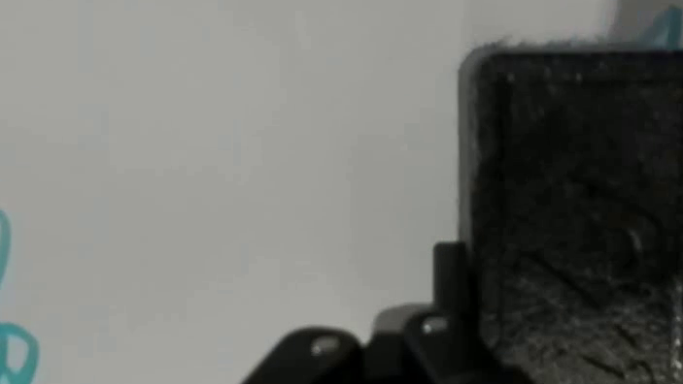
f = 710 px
(1) How far is the duster at pixel <587, 205> from where the picture was taken?
(A) 13.6 centimeters (B) 28.7 centimeters
Solution: (A) 13.6 centimeters
(2) Identify the one closer to the camera: point <600, 341> or point <218, 367>.
(A) point <218, 367> (B) point <600, 341>
Solution: (B) point <600, 341>
(3) How far back from the lens is the white board at pixel <252, 97>?
(A) 43.1 centimeters (B) 192.4 centimeters (C) 91.1 centimeters (D) 20.4 centimeters
Solution: (D) 20.4 centimeters
(4) Give me the depth of point <69, 198>.
(A) 21.4 centimeters (B) 3.6 centimeters (C) 6.5 centimeters (D) 11.8 centimeters
Solution: (A) 21.4 centimeters
(5) Tell me the distance from the viewpoint to point <351, 119>.
(A) 37.7 centimeters (B) 20.1 centimeters (C) 10.7 centimeters (D) 5.7 centimeters
Solution: (B) 20.1 centimeters
(6) How far back from the lens is point <356, 274>?
(A) 20.5 centimeters (B) 37.7 centimeters
Solution: (A) 20.5 centimeters
(7) How far is point <335, 234> from where the picture was taken?
(A) 20.4 centimeters (B) 67.3 centimeters (C) 30.4 centimeters (D) 45.2 centimeters
Solution: (A) 20.4 centimeters
(8) What is the depth value of point <259, 103>?
(A) 20.4 centimeters (B) 7.9 centimeters (C) 12.7 centimeters
Solution: (A) 20.4 centimeters
